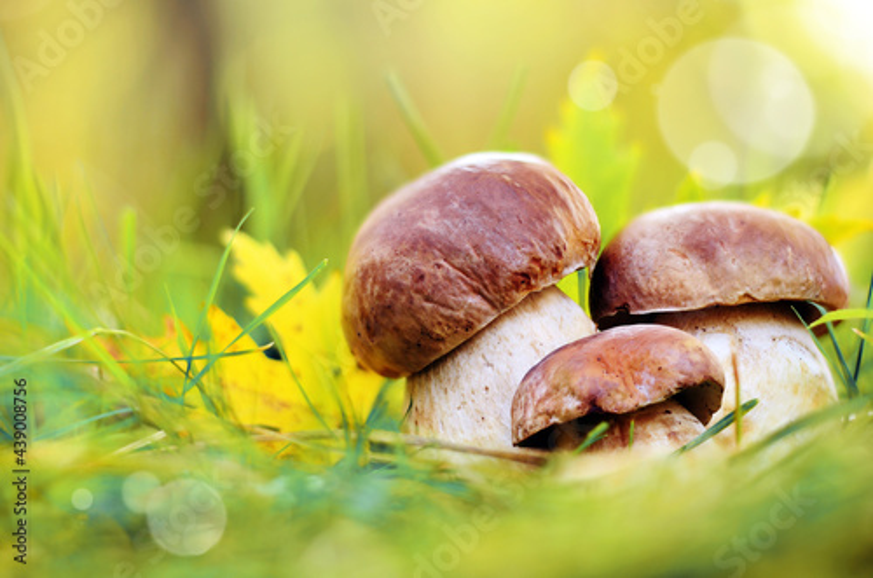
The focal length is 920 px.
Q: Does a 60 mm opening suffice to grasp the mushroom stem at column 491, row 371 across its width?
[A] No
[B] Yes
A: B
Q: Teleop here, how wide is the mushroom at column 468, row 287 so I can set the jaws?
[A] 43 mm
[B] 367 mm
[C] 87 mm
[D] 179 mm
A: C
Q: Depth of the mushroom at column 468, row 287 from the viewer?
[A] 309 mm
[B] 467 mm
A: A
Q: Of the two, the green grass blade at column 212, row 297 and the cluster of mushrooms, which one is farther back?
[A] the green grass blade
[B] the cluster of mushrooms
A: B
Q: How far does the mushroom stem at column 491, row 371 extend at its longest?
[A] 600 mm
[B] 297 mm
[C] 147 mm
[D] 73 mm
A: D
Q: How long is the cluster of mushrooms in reality?
[A] 62 mm
[B] 39 mm
[C] 162 mm
[D] 100 mm
A: C
